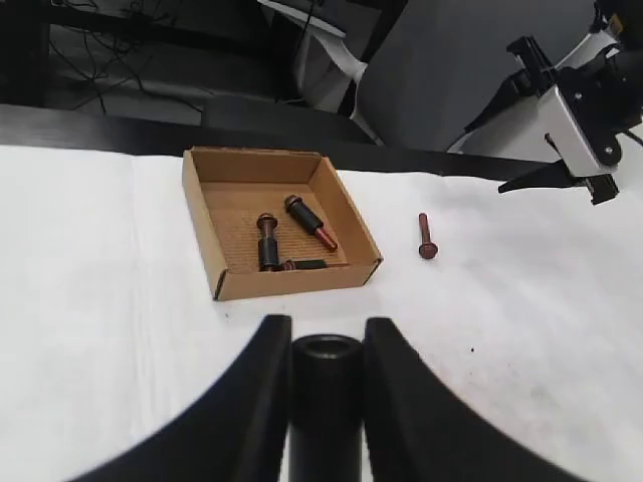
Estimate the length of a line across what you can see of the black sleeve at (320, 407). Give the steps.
Real size: about 1.6 cm
Edges: (290, 407), (363, 409)
Apparent size = sqrt((363 - 290)^2 + (409 - 407)^2) = 73 px
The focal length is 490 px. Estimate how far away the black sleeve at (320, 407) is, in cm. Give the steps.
Depth = focal length * real size / apparent size = 490 * 1.6 / 73 = 10.7 cm
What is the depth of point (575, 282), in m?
0.606
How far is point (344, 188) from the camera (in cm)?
51.3
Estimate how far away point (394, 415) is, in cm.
8.1
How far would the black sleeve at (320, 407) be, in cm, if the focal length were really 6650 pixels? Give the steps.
Depth = focal length * real size / apparent size = 6650 * 1.6 / 73 = 145.8 cm
